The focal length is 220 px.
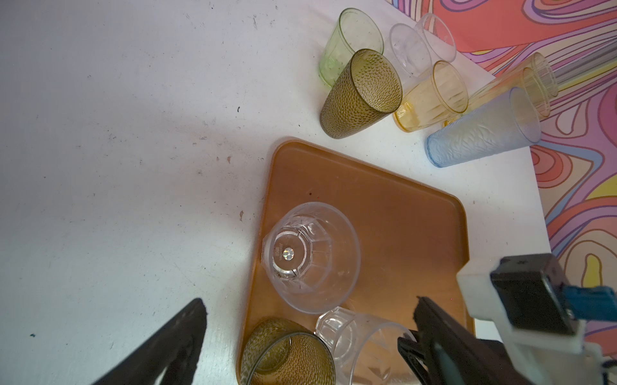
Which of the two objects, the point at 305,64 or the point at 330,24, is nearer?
the point at 305,64

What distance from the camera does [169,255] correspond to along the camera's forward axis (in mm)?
212

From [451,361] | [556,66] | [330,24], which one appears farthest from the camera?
[556,66]

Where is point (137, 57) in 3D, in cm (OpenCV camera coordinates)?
(-18.9, -13.5, 23.6)

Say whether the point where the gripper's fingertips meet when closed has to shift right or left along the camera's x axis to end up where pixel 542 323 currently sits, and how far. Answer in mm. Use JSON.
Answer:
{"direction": "right", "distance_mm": 122}

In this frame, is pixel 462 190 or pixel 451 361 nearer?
pixel 451 361

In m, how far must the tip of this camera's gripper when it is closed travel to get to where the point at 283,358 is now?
0.18

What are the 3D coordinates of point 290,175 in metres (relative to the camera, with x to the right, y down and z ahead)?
(-0.025, -0.016, 0.281)

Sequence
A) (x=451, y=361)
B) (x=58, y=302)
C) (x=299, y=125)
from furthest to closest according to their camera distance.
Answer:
(x=299, y=125) > (x=58, y=302) > (x=451, y=361)

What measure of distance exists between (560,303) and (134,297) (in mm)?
300

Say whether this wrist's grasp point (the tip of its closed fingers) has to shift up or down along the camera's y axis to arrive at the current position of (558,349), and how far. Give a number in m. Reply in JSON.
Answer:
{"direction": "down", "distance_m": 0.025}

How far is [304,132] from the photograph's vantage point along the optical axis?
0.31 m

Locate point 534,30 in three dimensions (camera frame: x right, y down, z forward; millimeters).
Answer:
(560, -371, 539)

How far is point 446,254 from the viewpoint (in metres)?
0.38

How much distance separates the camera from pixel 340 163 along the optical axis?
31.9cm

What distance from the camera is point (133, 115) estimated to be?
0.22 metres

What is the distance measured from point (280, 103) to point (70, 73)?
8.32 inches

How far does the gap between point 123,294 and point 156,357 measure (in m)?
0.17

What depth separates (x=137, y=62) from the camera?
23.5 cm

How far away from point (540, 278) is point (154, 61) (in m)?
0.37

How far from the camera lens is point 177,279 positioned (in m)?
0.21

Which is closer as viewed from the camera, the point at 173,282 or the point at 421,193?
the point at 173,282

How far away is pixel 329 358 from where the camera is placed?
178 mm

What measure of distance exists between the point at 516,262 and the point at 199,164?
27.8cm

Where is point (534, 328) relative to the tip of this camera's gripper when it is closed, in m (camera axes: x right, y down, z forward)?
(0.121, 0.019, 0.022)

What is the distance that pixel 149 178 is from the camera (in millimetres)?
218

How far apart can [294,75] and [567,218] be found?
799mm
